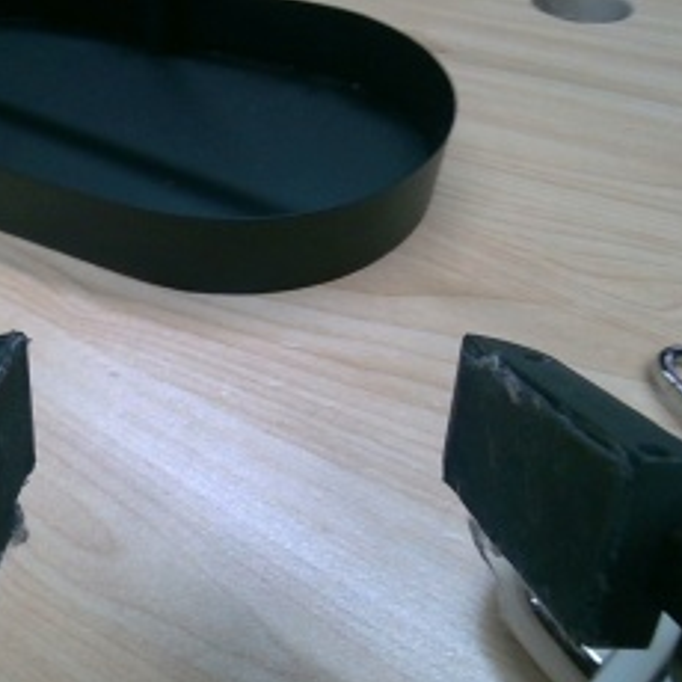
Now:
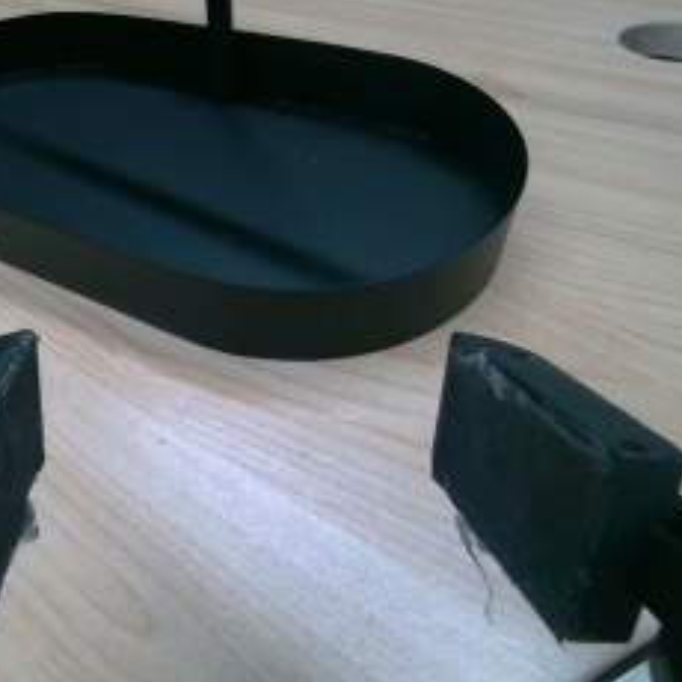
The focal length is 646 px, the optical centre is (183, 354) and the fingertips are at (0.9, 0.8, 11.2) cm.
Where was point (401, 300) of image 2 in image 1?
[341, 234]
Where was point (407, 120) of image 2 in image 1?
[341, 71]
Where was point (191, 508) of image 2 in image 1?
[145, 434]
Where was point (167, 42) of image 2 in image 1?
out of view
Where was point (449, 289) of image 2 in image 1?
[384, 221]
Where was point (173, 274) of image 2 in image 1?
[120, 209]
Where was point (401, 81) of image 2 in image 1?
[336, 34]
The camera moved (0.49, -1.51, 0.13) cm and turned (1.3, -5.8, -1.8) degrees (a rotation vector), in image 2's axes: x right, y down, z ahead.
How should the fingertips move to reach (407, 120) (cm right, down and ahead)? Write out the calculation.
Match in image 1: (341, 71)
Lens distortion: small
Without the rotation = (341, 71) rotated by (-1.3, 5.8, 1.8) degrees = (419, 86)
Parallax in y = 86 - 120 = -34 px
Pixels from centre = 86 - 354 = -268 px
Depth = (focal length × move down - pixels from centre × move ahead) / parallax = (646 × (-1.51) - (-268) × 0.13) / (-34) = (-975.46 - (-34.84)) / (-34) = -940.62 / (-34) = 27.7 cm
Right of the camera = (x - centre x) × depth / focal length = (407 - 183) × 27.7 / 646 = 9.6 cm
Down from the camera = (y - centre y) × depth / focal length = (120 - 354) × 27.7 / 646 = -10.0 cm
Offset = (right, down, depth) - fingertips = (9.6, -10.0, 27.7) - (0.9, 0.8, 11.2) = (8.7, -10.8, 16.5) cm
Between the fingers? no
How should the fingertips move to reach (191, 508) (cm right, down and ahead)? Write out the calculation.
Match in image 1: (145, 434)
Lens distortion: small
Without the rotation = (145, 434) rotated by (-1.3, 5.8, 1.8) degrees = (208, 449)
Parallax in y = 449 - 508 = -59 px
Pixels from centre = 449 - 354 = 95 px
Depth = (focal length × move down - pixels from centre × move ahead) / parallax = (646 × (-1.51) - 95 × 0.13) / (-59) = (-975.46 - 12.35) / (-59) = -987.81 / (-59) = 16.7 cm
Right of the camera = (x - centre x) × depth / focal length = (191 - 183) × 16.7 / 646 = 0.2 cm
Down from the camera = (y - centre y) × depth / focal length = (508 - 354) × 16.7 / 646 = 4.0 cm
Offset = (right, down, depth) - fingertips = (0.2, 4.0, 16.7) - (0.9, 0.8, 11.2) = (-0.7, 3.2, 5.5) cm
Between the fingers? no
